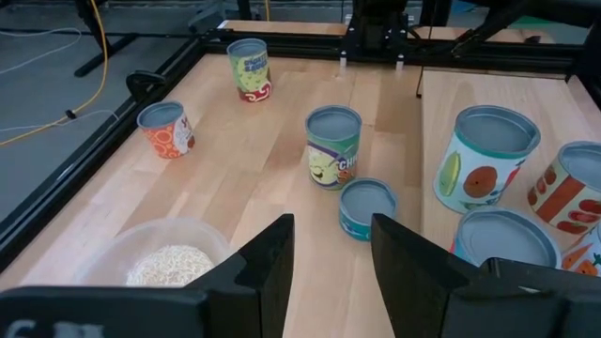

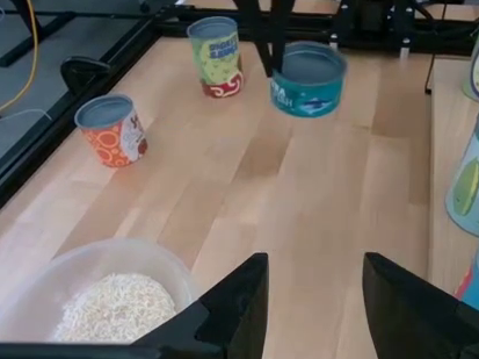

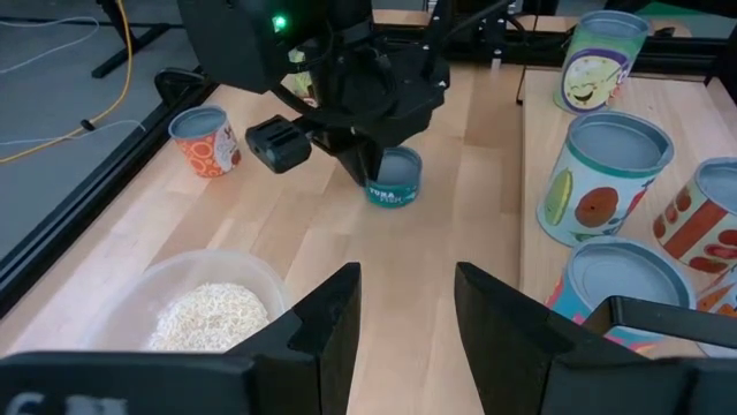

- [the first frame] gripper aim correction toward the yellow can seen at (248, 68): Left by 0.10 m and up by 0.05 m.
